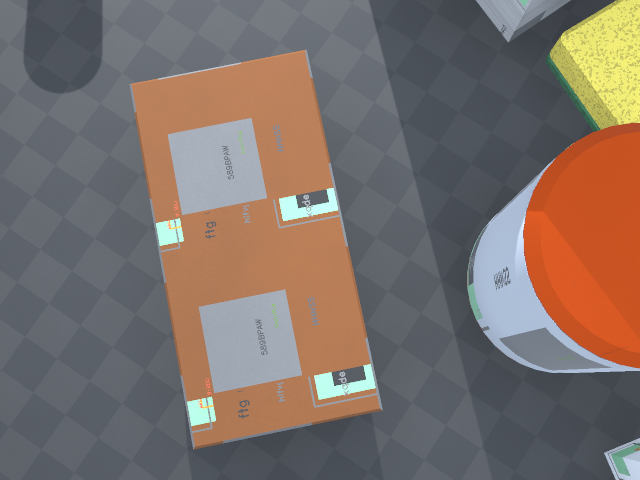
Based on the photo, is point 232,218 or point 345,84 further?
point 345,84

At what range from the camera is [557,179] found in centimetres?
25.3

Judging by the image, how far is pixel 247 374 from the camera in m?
0.28

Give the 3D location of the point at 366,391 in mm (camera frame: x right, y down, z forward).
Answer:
(15, 48, 274)

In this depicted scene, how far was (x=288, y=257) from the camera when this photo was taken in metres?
0.28

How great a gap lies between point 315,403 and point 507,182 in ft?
0.48

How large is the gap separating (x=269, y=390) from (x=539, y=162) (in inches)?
6.51

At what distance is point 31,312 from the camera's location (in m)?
0.36

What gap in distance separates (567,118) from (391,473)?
167mm

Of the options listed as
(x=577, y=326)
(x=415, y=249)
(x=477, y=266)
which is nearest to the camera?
(x=577, y=326)

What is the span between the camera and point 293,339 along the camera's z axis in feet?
0.91

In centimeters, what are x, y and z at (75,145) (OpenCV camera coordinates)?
(-10.5, -4.1, 36.9)

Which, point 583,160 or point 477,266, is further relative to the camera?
point 477,266

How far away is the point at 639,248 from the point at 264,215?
0.382ft

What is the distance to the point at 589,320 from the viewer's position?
0.809 feet

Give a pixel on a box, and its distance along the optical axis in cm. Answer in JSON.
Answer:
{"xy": [253, 250], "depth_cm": 28.1}

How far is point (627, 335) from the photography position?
0.806 ft

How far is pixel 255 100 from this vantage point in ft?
0.95
